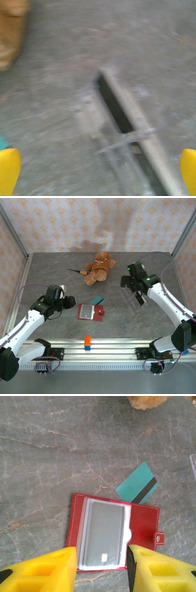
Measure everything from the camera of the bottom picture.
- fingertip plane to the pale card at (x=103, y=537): 4.2in
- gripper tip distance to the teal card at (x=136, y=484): 7.8in
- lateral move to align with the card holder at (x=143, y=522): right: 2.7in
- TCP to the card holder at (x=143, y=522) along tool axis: 5.9in
